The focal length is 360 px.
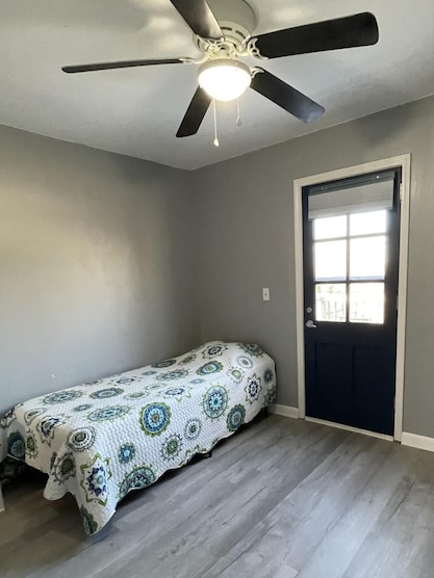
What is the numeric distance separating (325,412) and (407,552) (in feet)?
4.89

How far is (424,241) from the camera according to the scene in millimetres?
2393

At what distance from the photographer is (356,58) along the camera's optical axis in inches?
77.0

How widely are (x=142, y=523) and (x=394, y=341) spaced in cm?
206

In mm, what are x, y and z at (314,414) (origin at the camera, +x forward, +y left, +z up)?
(3026, -879, -1130)

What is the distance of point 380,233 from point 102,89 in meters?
1.95

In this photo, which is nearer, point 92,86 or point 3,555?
point 3,555

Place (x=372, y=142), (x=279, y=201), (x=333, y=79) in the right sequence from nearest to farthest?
(x=333, y=79), (x=372, y=142), (x=279, y=201)

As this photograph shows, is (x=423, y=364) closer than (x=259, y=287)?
Yes

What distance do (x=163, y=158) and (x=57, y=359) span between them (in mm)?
1952

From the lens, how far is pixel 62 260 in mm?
2993

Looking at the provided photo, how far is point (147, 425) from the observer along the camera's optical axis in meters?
2.21

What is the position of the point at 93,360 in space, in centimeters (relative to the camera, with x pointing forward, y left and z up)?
(310, 100, -62)

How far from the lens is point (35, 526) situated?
204 centimetres

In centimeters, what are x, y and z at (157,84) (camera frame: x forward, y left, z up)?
(222, 29, 108)

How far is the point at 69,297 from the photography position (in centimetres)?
301

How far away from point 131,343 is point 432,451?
103 inches

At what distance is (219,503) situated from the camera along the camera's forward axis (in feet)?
6.64

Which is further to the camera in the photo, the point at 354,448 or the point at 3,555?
the point at 354,448

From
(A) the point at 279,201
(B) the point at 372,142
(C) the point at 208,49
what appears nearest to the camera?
(C) the point at 208,49

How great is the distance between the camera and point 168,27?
5.84 ft

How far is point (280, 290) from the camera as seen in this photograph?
3.22 m

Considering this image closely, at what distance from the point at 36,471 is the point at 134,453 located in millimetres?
1035
